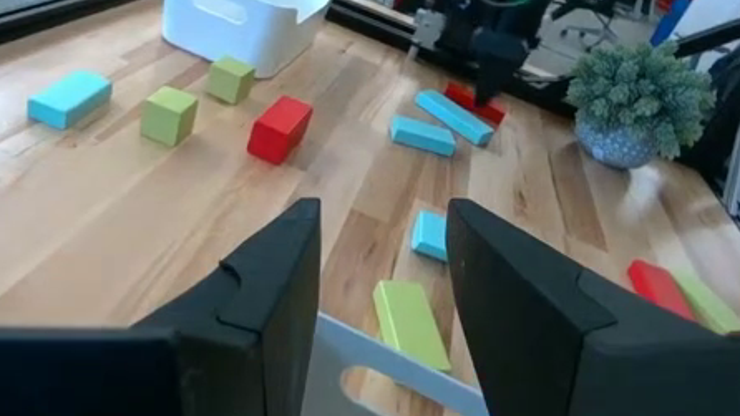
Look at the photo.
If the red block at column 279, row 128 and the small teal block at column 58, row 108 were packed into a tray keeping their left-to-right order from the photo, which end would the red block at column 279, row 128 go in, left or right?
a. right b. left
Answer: a
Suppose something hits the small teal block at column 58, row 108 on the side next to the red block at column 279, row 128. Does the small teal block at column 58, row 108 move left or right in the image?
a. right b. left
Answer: b
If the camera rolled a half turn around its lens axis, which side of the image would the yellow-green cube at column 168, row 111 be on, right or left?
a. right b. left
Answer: a
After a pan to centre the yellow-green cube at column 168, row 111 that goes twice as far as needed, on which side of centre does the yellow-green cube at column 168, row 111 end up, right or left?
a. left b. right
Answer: b
